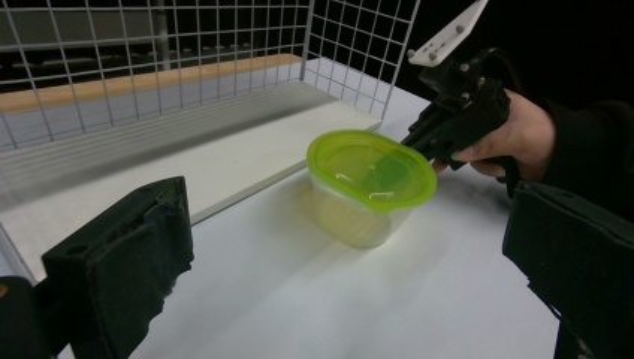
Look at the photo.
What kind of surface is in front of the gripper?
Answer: It is a smooth, plain white tabletop.
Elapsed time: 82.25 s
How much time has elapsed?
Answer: The elapsed time is 82.25 seconds.
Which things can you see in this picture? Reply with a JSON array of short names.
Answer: ["clear plastic container", "green lid", "wire grid panels", "white board", "wooden strip", "black gripper jaws", "hand holding a black device", "white table"]
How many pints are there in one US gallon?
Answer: There are 8 pints in one US gallon.
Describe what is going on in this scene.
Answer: A clear plastic container with a translucent green lid sits on a white table between the dark jaws of a gripper. On the right, a person's hand holds a black device close to the container. White wire grid panels and a long white board stand behind it.
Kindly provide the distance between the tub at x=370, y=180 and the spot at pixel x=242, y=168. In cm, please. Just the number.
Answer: 11.8
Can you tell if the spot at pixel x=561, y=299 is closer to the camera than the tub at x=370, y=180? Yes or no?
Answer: yes
